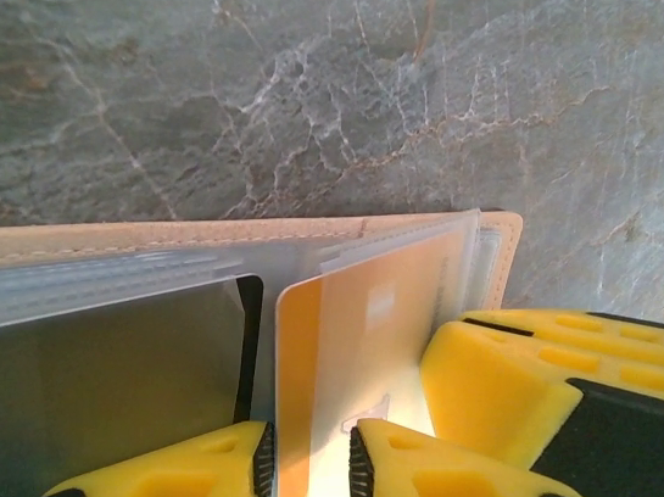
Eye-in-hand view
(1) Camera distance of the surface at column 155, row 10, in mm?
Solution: 62
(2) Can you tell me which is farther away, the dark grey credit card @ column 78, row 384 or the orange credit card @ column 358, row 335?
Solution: orange credit card
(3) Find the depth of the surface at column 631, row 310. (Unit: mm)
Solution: 220
